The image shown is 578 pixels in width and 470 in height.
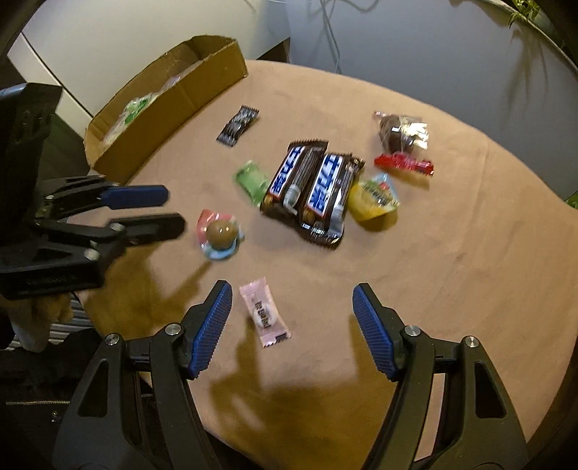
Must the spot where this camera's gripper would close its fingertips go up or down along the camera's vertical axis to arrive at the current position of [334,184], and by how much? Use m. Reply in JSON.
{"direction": "up", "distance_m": 0.069}

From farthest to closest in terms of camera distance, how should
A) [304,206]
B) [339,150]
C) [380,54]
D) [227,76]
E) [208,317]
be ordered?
[380,54], [227,76], [339,150], [304,206], [208,317]

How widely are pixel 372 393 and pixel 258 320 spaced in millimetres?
105

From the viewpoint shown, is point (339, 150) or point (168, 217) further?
point (339, 150)

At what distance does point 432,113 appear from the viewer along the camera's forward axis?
0.20 meters

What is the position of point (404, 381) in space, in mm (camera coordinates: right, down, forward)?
(33, 45, 47)

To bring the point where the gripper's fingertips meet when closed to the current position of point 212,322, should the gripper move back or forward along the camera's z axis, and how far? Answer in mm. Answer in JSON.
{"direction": "back", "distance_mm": 46}

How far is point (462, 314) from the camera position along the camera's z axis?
0.13 meters

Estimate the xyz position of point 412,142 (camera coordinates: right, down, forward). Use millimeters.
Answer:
(106, -74, 163)

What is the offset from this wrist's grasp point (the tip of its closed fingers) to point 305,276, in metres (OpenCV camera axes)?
(0.010, -0.001, 0.035)

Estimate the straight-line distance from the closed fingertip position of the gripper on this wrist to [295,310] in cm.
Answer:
3.6

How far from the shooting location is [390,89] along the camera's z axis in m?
0.54

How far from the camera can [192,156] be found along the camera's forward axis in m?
0.23

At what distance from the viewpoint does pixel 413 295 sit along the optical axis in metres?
0.14

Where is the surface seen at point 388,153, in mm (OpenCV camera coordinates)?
(89, -67, 180)

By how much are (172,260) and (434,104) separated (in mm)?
736

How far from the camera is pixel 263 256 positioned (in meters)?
0.17

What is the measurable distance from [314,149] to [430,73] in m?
0.56

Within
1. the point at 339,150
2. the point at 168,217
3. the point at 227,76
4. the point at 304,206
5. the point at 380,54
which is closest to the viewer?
the point at 168,217

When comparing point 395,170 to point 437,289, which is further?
point 395,170

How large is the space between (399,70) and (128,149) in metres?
0.68

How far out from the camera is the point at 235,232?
0.18 meters

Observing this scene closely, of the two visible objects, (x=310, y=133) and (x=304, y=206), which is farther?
(x=310, y=133)

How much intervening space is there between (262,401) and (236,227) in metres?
0.14

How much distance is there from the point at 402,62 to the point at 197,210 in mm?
647

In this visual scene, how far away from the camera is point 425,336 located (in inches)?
2.51

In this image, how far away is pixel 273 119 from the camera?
8.78 inches
